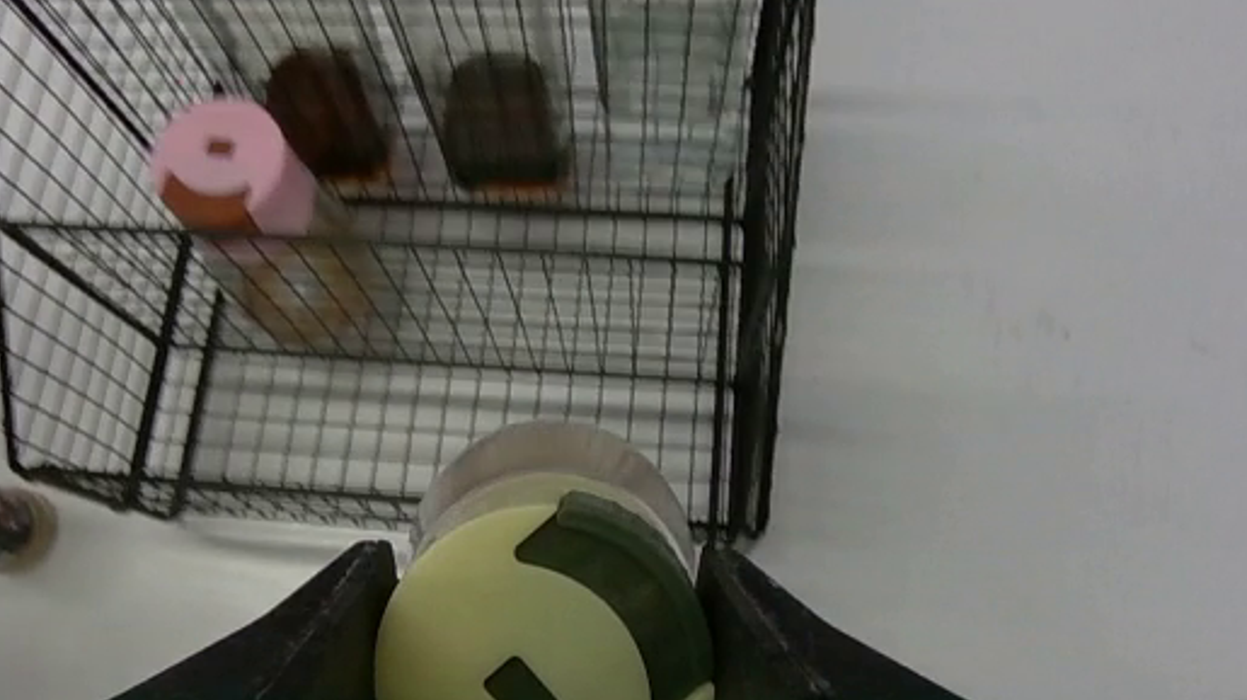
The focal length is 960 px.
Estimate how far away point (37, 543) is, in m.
0.43
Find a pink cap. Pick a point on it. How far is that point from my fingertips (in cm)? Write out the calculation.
Where the fingertips would meet: at (544, 563), depth ≈ 14.9 cm
Pink cap: at (226, 153), depth ≈ 31.8 cm
Ahead = object depth - fingertip depth = 31.8 - 14.9 = 16.9 cm
Right of the fingertips ≈ -10.6 cm
Down from the fingertips ≈ -11.3 cm
Total distance = √(ahead² + right² + down²) = √(16.9² + (-10.6)² + (-11.3)²) = 22.9 cm
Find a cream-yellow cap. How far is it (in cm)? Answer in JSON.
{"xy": [543, 662], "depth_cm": 11.9}
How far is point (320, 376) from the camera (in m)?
0.44
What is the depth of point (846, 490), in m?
0.41
